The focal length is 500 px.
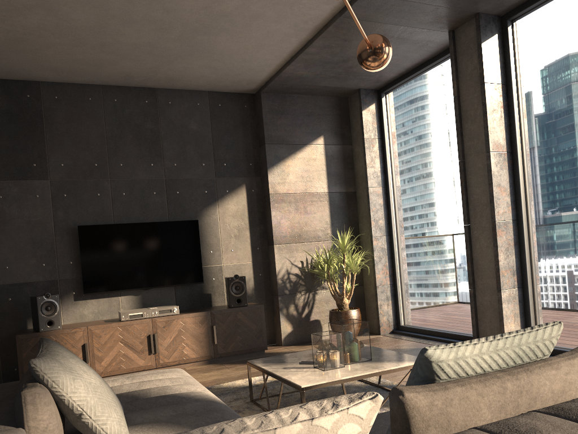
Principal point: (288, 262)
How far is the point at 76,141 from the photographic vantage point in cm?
523

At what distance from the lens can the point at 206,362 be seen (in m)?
5.22

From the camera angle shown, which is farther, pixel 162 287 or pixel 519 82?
pixel 162 287

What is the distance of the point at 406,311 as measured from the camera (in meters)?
6.06

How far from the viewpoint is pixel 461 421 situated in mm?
1279

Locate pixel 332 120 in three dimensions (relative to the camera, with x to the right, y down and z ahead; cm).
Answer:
(54, -178, 626)

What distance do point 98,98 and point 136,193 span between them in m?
1.07

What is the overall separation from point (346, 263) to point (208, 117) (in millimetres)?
2334

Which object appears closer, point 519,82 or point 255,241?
point 519,82

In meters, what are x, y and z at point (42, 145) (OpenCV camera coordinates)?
(-2.52, -1.20, 5.10)

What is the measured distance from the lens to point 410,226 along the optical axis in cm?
586

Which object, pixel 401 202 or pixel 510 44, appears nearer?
pixel 510 44

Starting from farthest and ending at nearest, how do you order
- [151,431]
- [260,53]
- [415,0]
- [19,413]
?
1. [260,53]
2. [415,0]
3. [151,431]
4. [19,413]

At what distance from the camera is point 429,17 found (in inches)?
170

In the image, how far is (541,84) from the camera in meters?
4.14

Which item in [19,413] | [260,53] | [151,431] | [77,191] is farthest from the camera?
[77,191]

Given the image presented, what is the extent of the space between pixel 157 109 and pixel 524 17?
3.74 meters

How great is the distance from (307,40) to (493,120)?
1844mm

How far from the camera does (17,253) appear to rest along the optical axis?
4.99m

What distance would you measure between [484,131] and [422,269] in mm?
1825

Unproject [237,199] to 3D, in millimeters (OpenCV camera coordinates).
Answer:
(-614, -748, 5929)

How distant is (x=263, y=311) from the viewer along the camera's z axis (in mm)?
5471

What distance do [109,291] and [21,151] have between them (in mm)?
1650
